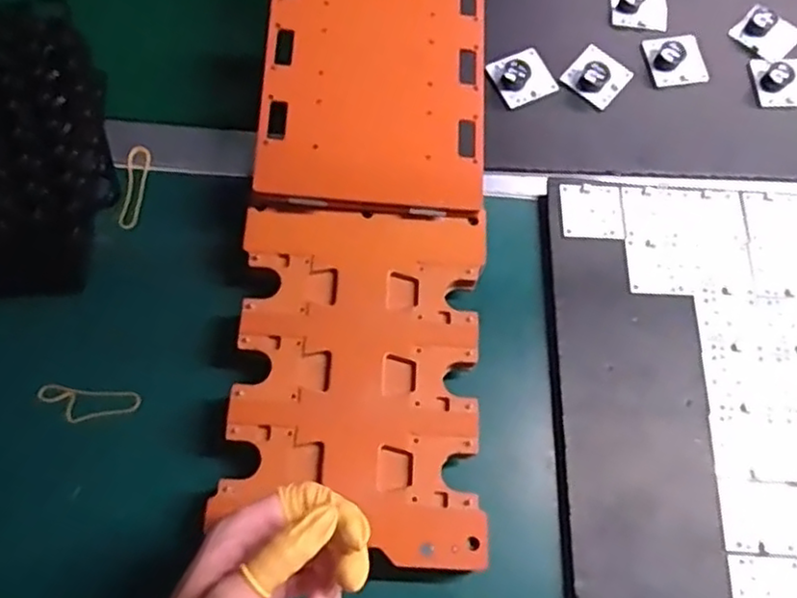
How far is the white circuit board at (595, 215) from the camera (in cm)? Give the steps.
Edge pixels: (560, 211), (623, 211)
Real size ≈ 4.9 cm
Apparent size = 623 − 560 = 63 px
Focal length ≈ 680 px
Depth = focal length × real size / apparent size = 680 × 4.9 / 63 = 52.9 cm
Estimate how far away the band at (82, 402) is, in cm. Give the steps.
Edge pixels: (35, 399), (139, 408)
Real size ≈ 7.3 cm
Apparent size = √((139 − 35)² + (408 − 399)²) = 104 px
Depth = focal length × real size / apparent size = 680 × 7.3 / 104 = 47.7 cm
